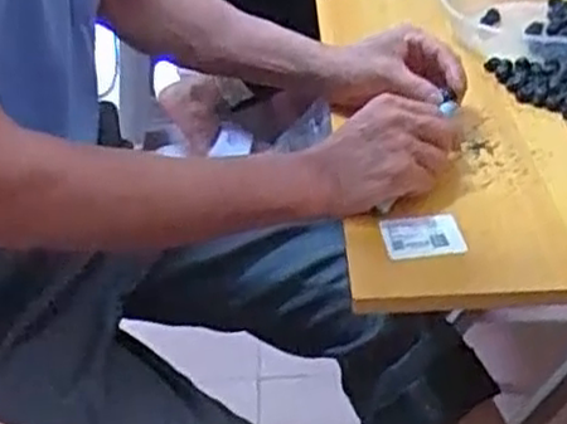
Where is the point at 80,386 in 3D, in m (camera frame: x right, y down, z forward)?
(-0.167, 0.144, 0.748)

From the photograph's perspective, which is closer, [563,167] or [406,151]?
[406,151]

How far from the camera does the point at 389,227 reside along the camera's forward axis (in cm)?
66.8

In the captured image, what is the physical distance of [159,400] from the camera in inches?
28.96

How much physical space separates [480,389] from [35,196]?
1.537ft

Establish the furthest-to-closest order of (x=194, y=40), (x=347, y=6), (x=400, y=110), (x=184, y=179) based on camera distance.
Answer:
(x=347, y=6) > (x=194, y=40) > (x=400, y=110) > (x=184, y=179)

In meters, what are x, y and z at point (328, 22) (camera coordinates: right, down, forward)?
(0.057, -0.244, 1.107)

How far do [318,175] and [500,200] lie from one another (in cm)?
15.7

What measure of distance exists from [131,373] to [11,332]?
0.10 meters

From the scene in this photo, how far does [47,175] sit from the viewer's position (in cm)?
59.8

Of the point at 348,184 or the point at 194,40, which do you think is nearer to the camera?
the point at 348,184

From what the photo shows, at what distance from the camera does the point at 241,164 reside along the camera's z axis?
64.0 centimetres

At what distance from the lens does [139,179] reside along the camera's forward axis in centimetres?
60.8

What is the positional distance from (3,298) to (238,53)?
0.31m

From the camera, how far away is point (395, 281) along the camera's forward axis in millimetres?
625

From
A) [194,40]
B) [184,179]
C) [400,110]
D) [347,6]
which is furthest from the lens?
[347,6]

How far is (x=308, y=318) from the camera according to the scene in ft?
2.82

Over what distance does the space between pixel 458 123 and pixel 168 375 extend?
1.143ft

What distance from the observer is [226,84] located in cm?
163.8

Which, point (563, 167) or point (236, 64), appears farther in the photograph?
point (236, 64)

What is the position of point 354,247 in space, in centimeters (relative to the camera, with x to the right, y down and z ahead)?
(5.4, 2.6, 66.2)

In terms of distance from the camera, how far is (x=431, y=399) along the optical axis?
2.816 feet

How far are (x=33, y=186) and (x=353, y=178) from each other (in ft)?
0.74
